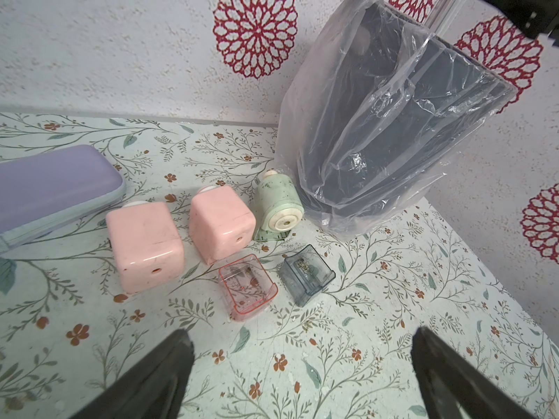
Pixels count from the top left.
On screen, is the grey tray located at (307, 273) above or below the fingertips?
above
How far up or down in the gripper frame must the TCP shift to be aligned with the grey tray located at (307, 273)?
down by 13.6 centimeters
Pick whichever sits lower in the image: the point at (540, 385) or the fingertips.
the point at (540, 385)
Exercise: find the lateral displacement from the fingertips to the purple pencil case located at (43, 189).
left by 27.1 centimeters
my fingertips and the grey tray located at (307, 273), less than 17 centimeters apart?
no
